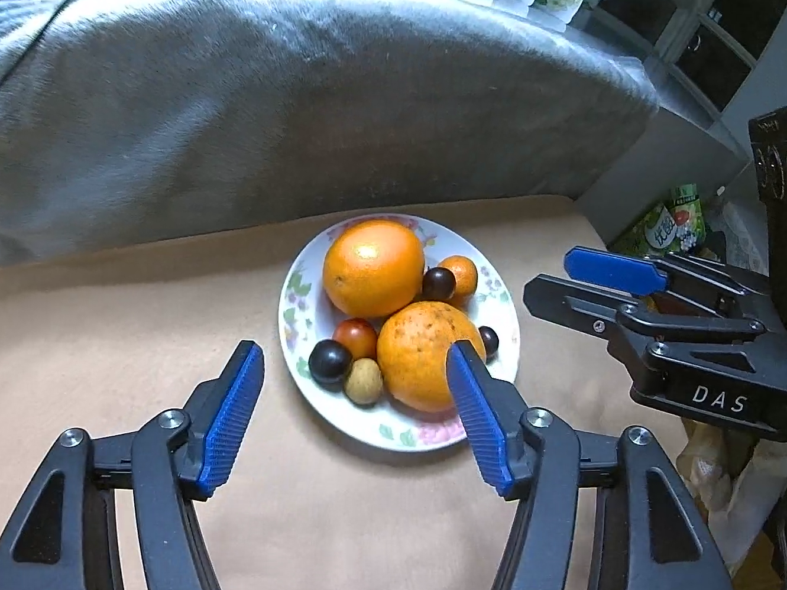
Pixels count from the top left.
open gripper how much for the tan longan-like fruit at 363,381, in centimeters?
2.4 cm

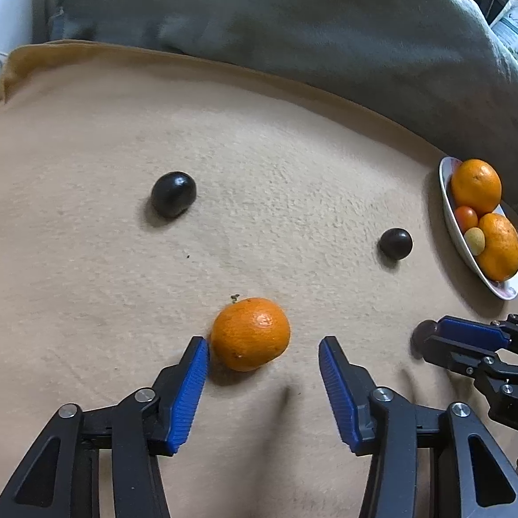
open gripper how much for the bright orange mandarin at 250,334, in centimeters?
3.6 cm

